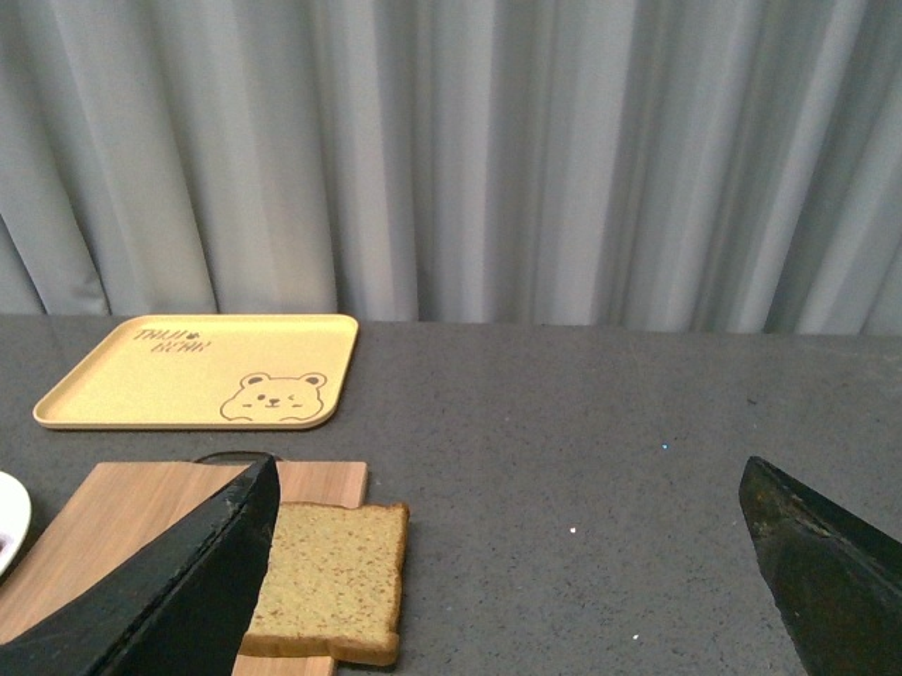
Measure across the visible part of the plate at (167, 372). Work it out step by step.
Actual size ≈ 30.9 cm
Edges: (71, 371), (344, 371)
Apparent size = 344 - 71 = 273 px
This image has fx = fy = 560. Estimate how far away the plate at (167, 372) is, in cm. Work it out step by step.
Depth = focal length × actual size / apparent size = 560 × 30.9 / 273 = 63.4 cm
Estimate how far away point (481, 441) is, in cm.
53.8
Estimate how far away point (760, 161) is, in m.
0.66
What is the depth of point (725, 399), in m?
0.60
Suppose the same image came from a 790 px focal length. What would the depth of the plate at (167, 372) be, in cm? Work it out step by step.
Depth = focal length × actual size / apparent size = 790 × 30.9 / 273 = 89.4 cm
